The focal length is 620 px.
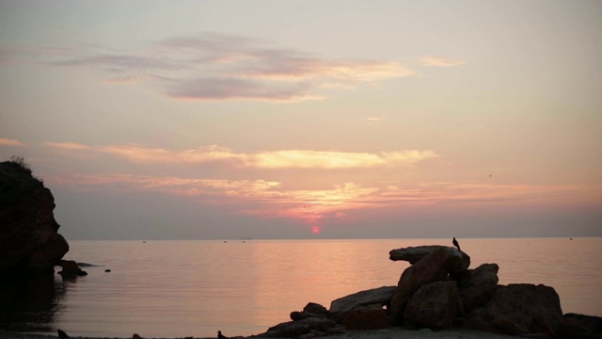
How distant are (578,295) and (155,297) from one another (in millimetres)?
38010

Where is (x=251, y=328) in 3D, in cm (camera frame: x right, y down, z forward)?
(-311, 998, 3894)

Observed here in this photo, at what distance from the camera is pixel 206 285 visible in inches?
2820

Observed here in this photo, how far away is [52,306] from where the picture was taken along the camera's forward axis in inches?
1921

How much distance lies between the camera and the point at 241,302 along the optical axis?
176 feet

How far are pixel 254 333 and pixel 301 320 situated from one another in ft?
21.0

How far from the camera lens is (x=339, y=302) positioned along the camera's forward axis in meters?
33.3

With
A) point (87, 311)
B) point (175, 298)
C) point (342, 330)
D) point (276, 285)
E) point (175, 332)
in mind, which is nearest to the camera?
point (342, 330)

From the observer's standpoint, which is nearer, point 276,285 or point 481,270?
point 481,270

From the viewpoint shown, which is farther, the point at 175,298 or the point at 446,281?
the point at 175,298

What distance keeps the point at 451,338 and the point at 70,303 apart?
1420 inches

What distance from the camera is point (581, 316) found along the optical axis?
96.5 ft

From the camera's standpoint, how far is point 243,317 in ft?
144

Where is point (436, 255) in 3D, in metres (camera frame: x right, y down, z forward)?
(6.81, 4.31, 30.97)

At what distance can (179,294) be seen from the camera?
60.6 m

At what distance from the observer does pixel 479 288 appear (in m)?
30.6

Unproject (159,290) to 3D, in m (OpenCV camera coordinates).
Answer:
(-14.78, 12.62, 64.56)

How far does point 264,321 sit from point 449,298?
650 inches

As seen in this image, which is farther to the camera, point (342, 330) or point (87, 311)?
point (87, 311)

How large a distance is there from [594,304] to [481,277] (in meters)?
21.5

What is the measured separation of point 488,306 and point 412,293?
144 inches

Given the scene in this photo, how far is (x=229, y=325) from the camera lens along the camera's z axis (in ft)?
132

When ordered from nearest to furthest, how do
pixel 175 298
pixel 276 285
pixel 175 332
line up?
1. pixel 175 332
2. pixel 175 298
3. pixel 276 285
